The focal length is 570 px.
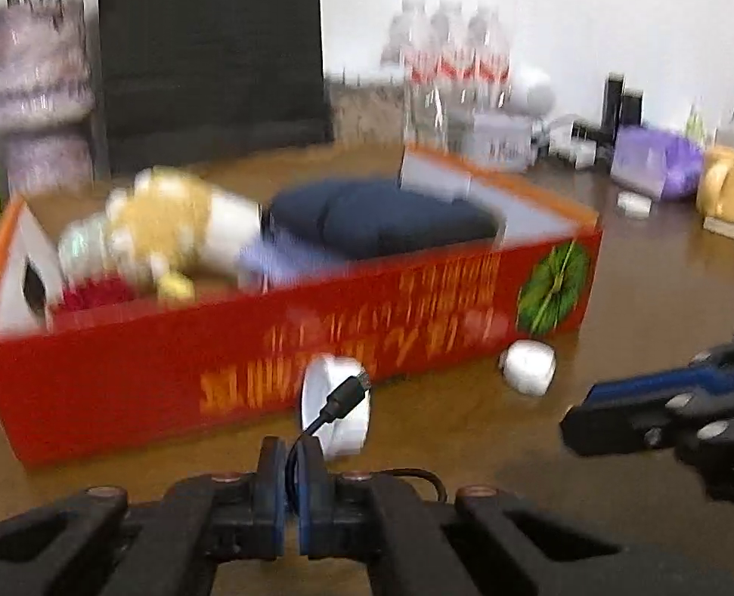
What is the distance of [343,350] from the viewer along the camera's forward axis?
25.7 cm

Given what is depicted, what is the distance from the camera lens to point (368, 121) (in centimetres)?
68.4

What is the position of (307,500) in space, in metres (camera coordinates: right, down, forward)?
(-0.011, 0.039, 0.105)

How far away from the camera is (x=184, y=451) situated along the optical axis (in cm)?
23.6

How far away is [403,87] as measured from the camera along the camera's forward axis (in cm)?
68.1

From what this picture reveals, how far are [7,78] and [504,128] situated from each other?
0.62 m

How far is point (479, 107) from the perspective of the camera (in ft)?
2.54

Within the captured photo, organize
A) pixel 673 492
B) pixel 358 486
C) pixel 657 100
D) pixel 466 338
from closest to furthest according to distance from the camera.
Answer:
pixel 358 486 → pixel 673 492 → pixel 466 338 → pixel 657 100

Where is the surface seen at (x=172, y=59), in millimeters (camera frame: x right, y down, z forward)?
(-211, -272, 569)

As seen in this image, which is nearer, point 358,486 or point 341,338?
point 358,486

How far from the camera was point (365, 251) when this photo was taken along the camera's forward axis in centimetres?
27.7

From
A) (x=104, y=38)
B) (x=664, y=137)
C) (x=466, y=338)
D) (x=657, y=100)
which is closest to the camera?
(x=466, y=338)

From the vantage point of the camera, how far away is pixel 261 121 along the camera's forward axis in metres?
0.63

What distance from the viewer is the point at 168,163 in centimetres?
61.0

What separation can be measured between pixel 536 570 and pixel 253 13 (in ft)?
2.10

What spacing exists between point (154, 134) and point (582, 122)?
2.280 feet

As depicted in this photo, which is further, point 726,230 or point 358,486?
point 726,230

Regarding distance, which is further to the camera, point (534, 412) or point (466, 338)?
point (466, 338)

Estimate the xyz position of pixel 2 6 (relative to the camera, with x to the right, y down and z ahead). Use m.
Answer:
(-0.383, -0.326, 0.461)

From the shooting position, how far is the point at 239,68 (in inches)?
23.53

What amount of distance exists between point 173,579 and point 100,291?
0.24 metres

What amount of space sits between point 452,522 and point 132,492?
0.17 metres

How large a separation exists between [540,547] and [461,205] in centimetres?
22.6
